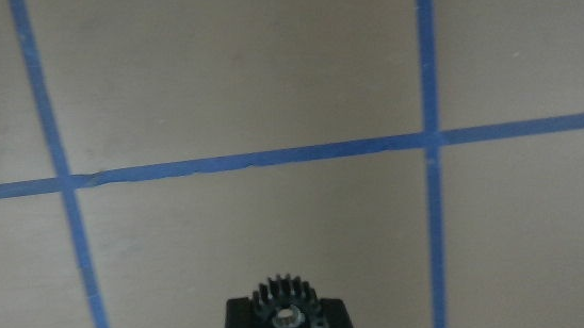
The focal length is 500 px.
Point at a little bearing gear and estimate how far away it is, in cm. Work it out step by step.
Pixel: (285, 304)
Edge pixels: (253, 316), (322, 313)
Size in the image = √((322 - 253)² + (316 - 313)²) = 69 px
Actual size ≈ 2.0 cm
Distance from the camera = focal length × actual size / size in the image = 500 × 2.0 / 69 = 14.5 cm
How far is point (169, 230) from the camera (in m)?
0.335
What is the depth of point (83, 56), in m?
0.303
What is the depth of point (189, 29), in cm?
29.8
